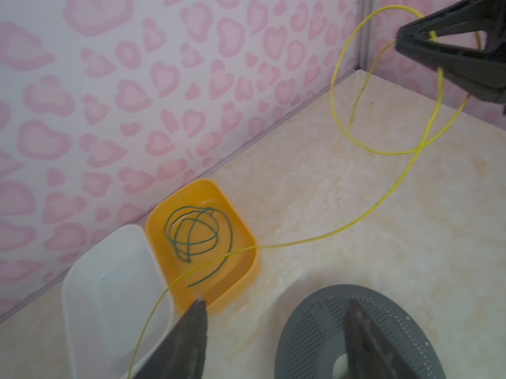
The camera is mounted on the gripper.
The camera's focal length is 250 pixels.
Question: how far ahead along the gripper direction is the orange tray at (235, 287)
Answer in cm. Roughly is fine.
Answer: 21

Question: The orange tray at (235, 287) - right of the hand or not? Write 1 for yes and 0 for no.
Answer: 0

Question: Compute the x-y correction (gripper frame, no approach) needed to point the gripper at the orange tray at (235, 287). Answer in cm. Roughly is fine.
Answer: 6 left, 24 down

